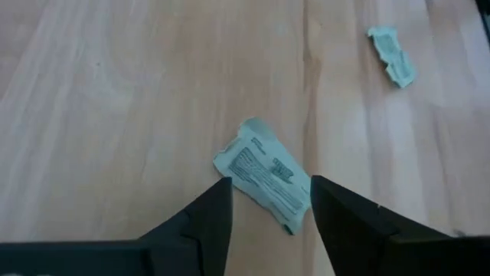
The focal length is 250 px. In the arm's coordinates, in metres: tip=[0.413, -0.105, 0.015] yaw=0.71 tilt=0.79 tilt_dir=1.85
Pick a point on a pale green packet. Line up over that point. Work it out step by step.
Pale green packet: at (254, 160)
Spot straight below the gripper: (255, 189)
Gap right in the image ≈ -0.001 m
Gap up in the image ≈ 0.014 m
Image right, in the arm's axes = (cos(yaw), sin(yaw)) = (cos(0.71), sin(0.71)) = (0.758, 0.652)
Image up, in the arm's axes = (-sin(yaw), cos(yaw)) = (-0.652, 0.758)
Move = gap right * image right + gap up * image up = -0.001 * (0.758, 0.652) + 0.014 * (-0.652, 0.758) = (-0.010, 0.010) m
Target = tip + move = (0.413, -0.105) + (-0.010, 0.010) = (0.403, -0.095) m
Length of the move = sqrt((-0.010)^2 + 0.010^2) = 0.014 m
Lined up before the move (within 0.02 m)? 0.014 < 0.02, so yes
